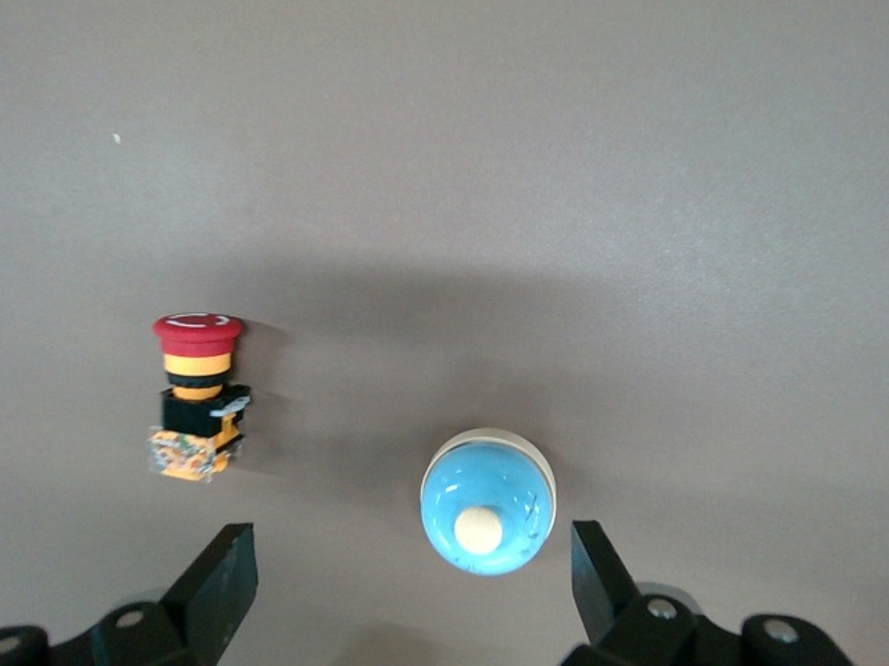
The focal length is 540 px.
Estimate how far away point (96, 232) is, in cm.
28.1
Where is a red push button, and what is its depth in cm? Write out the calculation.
Pixel: (196, 333)
Endpoints: (159, 335), (236, 335)
Size in pixels = 236 - 159 = 77 px
Physical size ≈ 3.4 cm
Depth = focal length × physical size / size in pixels = 540 × 3.4 / 77 = 23.8 cm
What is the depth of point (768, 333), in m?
0.231
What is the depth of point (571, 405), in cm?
25.0
